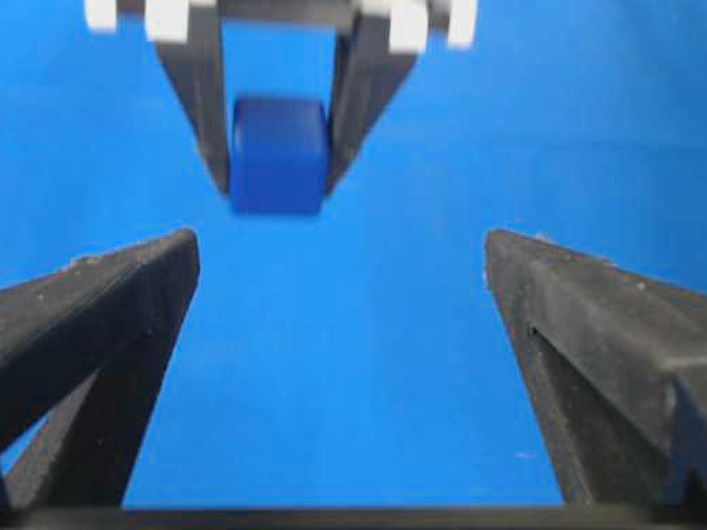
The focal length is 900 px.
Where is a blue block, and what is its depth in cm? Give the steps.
Position in the image: (295, 151)
Endpoints: (232, 153), (328, 158)
Size in the image = √((328 - 232)² + (158 - 153)²) = 96 px
True size ≈ 3.0 cm
Depth = focal length · true size / size in the image = 900 · 3.0 / 96 = 28.1 cm
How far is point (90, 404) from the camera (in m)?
0.125
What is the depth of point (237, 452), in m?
0.412
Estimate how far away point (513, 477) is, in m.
0.415
